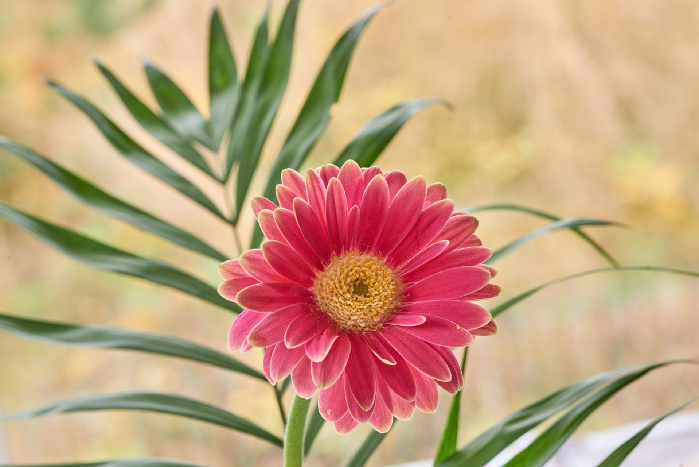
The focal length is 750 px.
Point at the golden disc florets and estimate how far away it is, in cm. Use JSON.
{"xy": [358, 291], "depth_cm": 23.6}
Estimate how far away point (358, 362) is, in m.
0.228
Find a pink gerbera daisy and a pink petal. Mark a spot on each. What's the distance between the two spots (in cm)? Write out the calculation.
Pink gerbera daisy: at (361, 293), depth ≈ 23.5 cm
Pink petal: at (447, 284), depth ≈ 23.2 cm
Difference in the image plane ≈ 2.7 cm
Depth difference = 23.5 - 23.2 = 0.3 cm
Total distance = √(difference in the image plane² + depth difference²) = √(2.7² + 0.3²) = 2.7 cm
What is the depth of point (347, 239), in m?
0.239
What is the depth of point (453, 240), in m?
0.242
